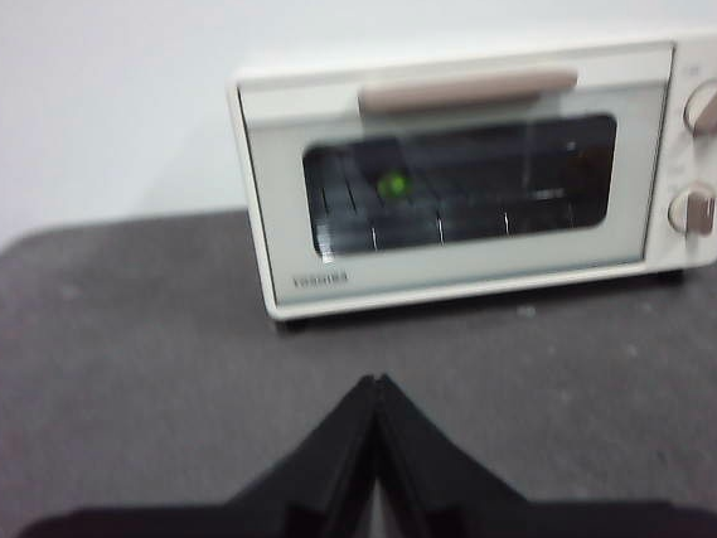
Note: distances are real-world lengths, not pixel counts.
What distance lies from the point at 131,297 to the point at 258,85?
28.1 centimetres

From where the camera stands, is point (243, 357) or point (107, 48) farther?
point (107, 48)

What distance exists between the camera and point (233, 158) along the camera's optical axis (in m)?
0.751

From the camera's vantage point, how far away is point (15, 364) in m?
0.458

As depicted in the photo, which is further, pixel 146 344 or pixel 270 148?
pixel 146 344

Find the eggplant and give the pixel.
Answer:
(396, 187)

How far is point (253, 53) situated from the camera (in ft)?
2.303

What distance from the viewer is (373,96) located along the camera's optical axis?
0.354 metres

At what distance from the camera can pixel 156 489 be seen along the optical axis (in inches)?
12.77

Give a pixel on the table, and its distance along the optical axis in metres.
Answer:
(125, 330), 0.492 metres

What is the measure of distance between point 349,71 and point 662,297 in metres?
0.310

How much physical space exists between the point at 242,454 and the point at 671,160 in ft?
1.176

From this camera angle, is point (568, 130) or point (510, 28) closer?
point (568, 130)

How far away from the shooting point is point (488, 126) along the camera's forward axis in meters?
0.394

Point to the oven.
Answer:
[492,170]

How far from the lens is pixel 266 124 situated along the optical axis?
37.3cm

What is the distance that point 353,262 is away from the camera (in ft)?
1.398

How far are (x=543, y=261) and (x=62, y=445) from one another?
0.359 meters

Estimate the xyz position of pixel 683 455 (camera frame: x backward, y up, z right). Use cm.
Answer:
(-31.1, -10.3, 18.0)

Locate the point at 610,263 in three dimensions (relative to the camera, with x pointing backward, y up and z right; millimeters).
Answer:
(-448, 4, 199)
